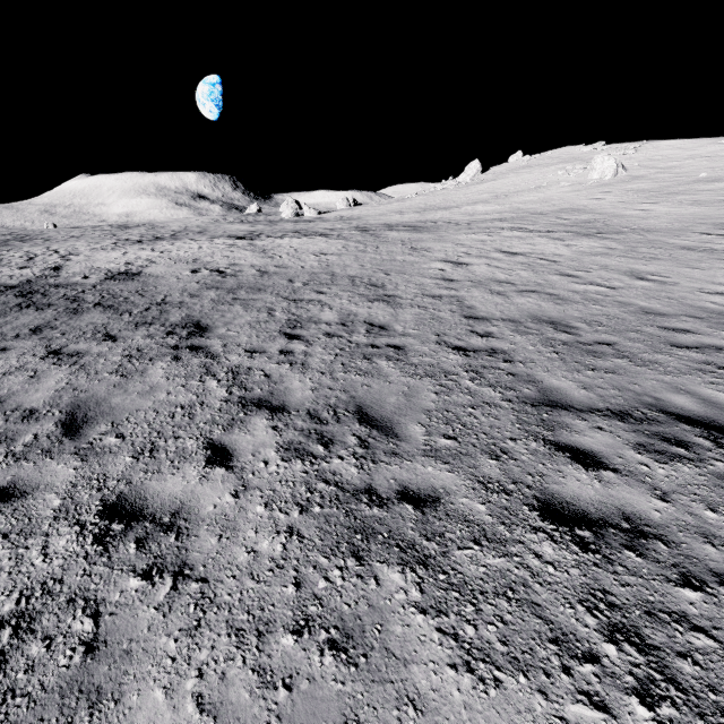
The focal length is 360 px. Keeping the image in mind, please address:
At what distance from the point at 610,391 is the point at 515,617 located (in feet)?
13.5

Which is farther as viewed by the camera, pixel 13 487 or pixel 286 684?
pixel 13 487

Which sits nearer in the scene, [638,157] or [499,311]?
[499,311]

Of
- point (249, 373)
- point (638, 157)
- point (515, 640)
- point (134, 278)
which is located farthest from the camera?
point (638, 157)

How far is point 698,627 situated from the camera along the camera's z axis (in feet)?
7.91

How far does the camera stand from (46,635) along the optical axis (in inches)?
96.3

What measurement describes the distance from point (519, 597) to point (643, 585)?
95 cm

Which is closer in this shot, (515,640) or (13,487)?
(515,640)

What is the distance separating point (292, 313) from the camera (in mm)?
9648

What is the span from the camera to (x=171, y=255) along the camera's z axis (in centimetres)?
2133

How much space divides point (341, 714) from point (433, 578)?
1038 millimetres

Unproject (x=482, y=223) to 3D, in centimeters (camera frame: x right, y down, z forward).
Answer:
(899, -1034, 2700)

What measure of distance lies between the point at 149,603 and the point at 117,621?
0.67 feet

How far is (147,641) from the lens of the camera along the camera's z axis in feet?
7.86

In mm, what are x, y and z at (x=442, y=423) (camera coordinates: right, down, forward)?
(1051, 801, 4703)

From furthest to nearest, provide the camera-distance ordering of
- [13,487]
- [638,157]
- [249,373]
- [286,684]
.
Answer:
[638,157], [249,373], [13,487], [286,684]

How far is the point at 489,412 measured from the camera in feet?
16.2

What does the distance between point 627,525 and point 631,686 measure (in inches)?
53.9

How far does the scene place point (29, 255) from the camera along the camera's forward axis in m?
24.4

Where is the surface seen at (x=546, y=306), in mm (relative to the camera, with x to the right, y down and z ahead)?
(4850, -1468, 9492)

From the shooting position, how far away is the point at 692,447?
4.15 metres

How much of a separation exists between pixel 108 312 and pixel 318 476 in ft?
31.6

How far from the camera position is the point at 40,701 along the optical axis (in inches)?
83.1
